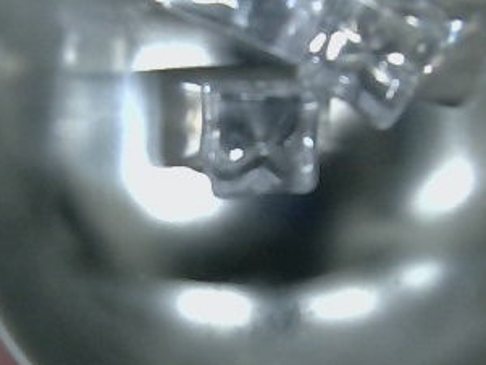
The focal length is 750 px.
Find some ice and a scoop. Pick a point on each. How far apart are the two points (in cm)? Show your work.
Ice: at (385, 34), depth ≈ 12.1 cm
Scoop: at (323, 346), depth ≈ 12.2 cm
Difference in the image plane ≈ 5.1 cm
Depth difference = 12.2 - 12.1 = 0.1 cm
Distance = √(difference in the image plane² + depth difference²) = √(5.1² + 0.1²) = 5.1 cm
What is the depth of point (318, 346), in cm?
12.2
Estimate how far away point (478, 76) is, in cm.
11.7
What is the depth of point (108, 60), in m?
0.12
